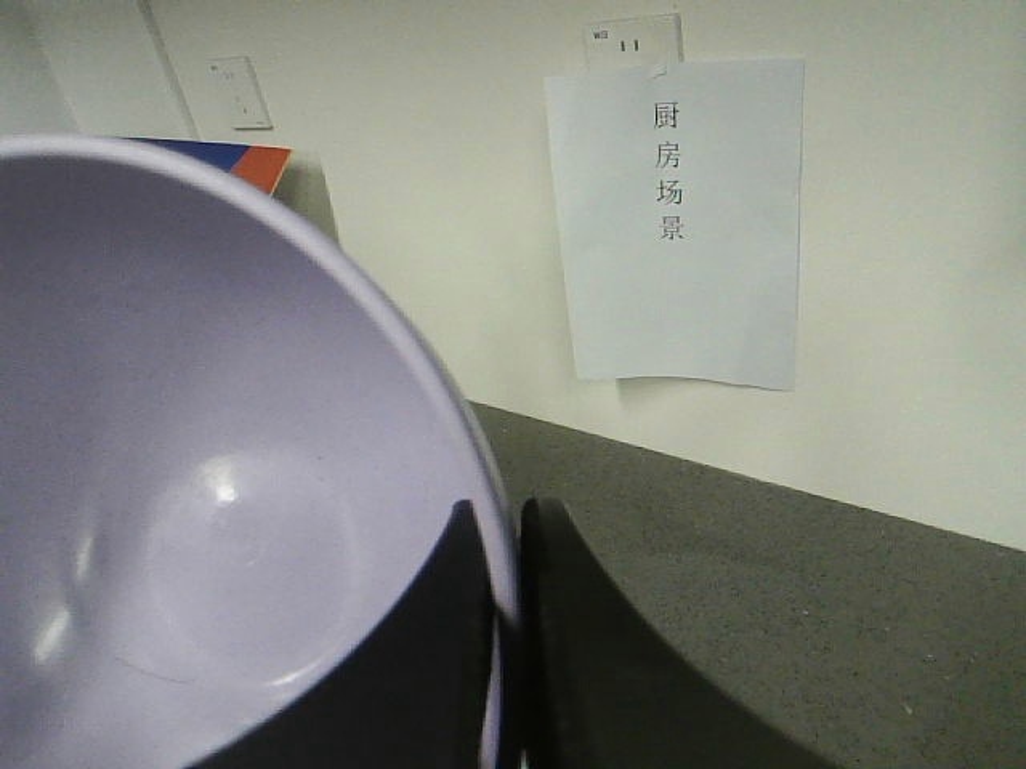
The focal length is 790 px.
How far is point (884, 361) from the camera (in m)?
0.666
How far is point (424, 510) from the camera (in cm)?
15.7
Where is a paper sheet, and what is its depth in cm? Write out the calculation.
Pixel: (678, 164)
Endpoints: (674, 64), (674, 375)
Size in pixels = 375 − 64 = 311 px
Physical size ≈ 28.6 cm
Depth = focal length × physical size ÷ size in pixels = 790 × 28.6 ÷ 311 = 72.6 cm
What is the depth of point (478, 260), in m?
0.899
